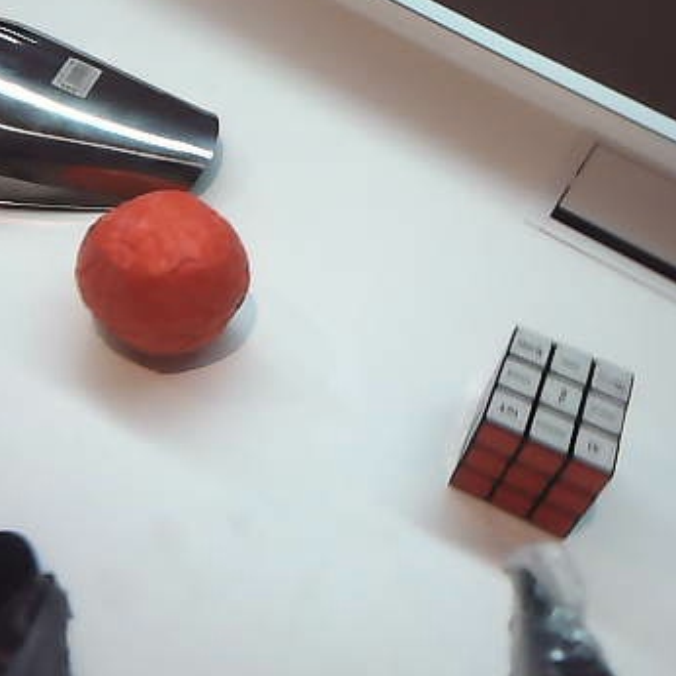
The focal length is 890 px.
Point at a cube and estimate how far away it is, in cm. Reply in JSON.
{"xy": [538, 456], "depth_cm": 36.9}
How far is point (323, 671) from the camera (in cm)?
33.9
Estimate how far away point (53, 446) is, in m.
0.377
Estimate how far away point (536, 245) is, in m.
0.527
